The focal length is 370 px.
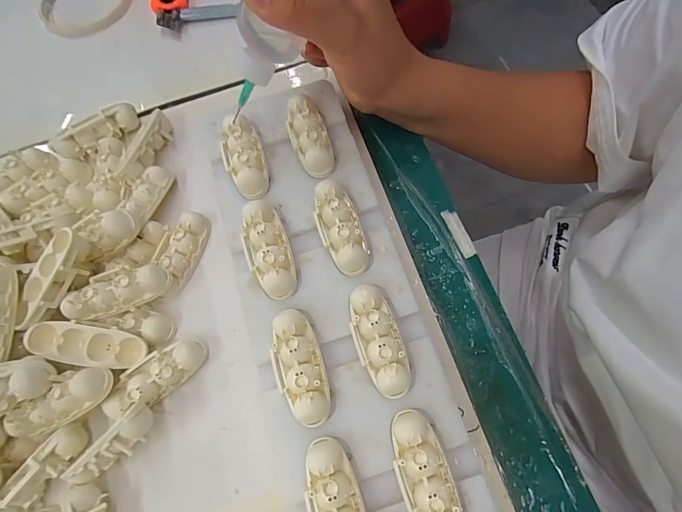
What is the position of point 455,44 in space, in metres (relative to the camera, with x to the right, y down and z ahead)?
(0.468, -0.847, 1.533)

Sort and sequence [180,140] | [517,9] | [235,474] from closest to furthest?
[235,474] < [180,140] < [517,9]

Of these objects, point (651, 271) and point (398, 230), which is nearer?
point (651, 271)

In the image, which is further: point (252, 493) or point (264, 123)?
point (264, 123)

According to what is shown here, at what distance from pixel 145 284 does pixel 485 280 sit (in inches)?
8.42

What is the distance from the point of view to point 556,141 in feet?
0.952

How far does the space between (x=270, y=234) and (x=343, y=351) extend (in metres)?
0.083

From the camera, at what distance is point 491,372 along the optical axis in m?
0.211

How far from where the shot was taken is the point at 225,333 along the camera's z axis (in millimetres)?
245

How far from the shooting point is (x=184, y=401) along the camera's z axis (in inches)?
9.14

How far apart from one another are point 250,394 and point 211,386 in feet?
0.086

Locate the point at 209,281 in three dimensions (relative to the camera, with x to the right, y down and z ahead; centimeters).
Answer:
(-8.9, 1.8, 26.2)

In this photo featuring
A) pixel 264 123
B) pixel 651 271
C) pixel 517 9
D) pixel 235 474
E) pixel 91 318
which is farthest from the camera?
pixel 517 9

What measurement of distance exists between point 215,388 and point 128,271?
9.1cm

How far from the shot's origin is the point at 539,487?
0.609 feet

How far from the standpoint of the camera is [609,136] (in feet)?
0.833

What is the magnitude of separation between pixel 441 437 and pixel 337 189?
0.156 metres

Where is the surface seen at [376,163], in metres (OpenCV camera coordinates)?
(0.027, -0.067, 0.279)

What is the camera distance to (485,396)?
8.16 inches

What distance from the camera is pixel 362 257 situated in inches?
8.72

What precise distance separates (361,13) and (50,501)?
329 millimetres

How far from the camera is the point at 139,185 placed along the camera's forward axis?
27.4 centimetres

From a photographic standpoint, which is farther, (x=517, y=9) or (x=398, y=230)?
(x=517, y=9)
